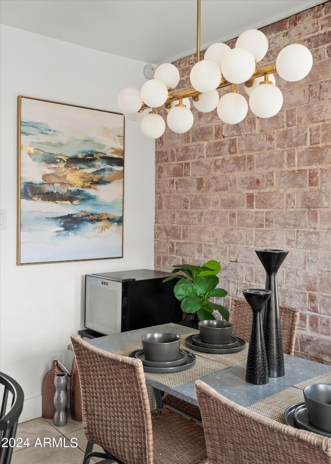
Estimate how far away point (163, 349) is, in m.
1.70
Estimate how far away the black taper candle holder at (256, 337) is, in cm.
154.5
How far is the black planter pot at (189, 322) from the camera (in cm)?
293.4
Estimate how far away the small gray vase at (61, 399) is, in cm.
277.5
